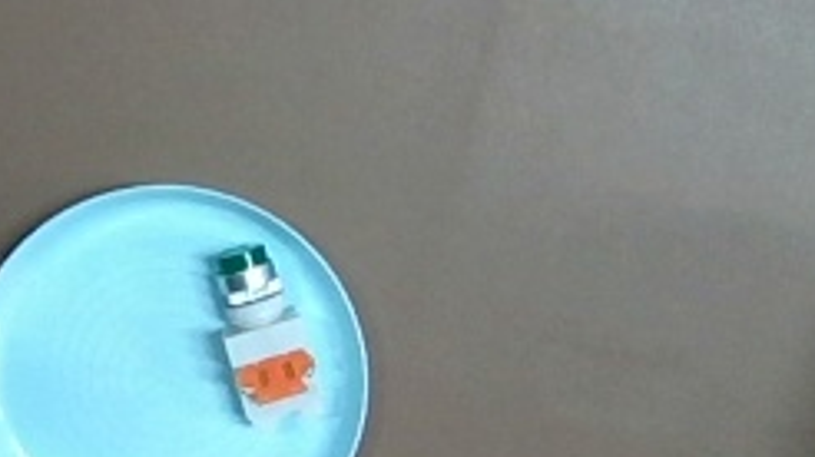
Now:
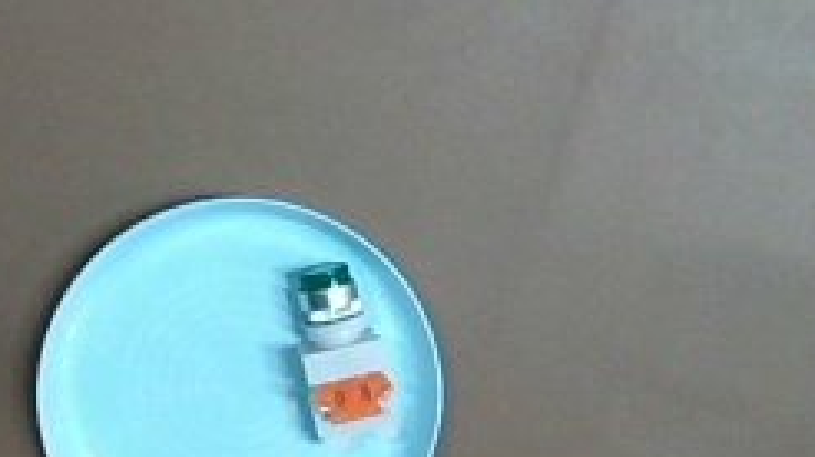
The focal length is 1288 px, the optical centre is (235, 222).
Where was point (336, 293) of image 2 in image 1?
[253, 273]
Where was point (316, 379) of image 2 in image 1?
[239, 361]
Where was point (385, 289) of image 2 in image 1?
[303, 267]
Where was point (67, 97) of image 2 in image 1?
out of view
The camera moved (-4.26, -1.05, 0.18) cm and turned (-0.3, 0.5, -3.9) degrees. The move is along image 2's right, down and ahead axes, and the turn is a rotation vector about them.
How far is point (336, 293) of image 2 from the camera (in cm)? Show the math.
Same point in image 1: (253, 273)
Lens distortion: small
With the camera's turn undone = (253, 273) rotated by (0.3, -0.5, 3.9) degrees = (238, 267)
Shift in x = 238 - 336 = -98 px
Pixels from centre = 238 - 235 = 3 px
Depth = (focal length × move right - pixels from centre × move ahead) / shift = (1288 × (-4.26) - 3 × 0.18) / (-98) = (-5486.88 - 0.54) / (-98) = -5487.42 / (-98) = 56.0 cm
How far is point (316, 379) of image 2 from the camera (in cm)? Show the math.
Same point in image 1: (239, 361)
Lens distortion: small
With the camera's turn undone = (239, 361) rotated by (0.3, -0.5, 3.9) degrees = (219, 354)
Shift in x = 219 - 316 = -97 px
Pixels from centre = 219 - 235 = -16 px
Depth = (focal length × move right - pixels from centre × move ahead) / shift = (1288 × (-4.26) - (-16) × 0.18) / (-97) = (-5486.88 - (-2.88)) / (-97) = -5484 / (-97) = 56.5 cm
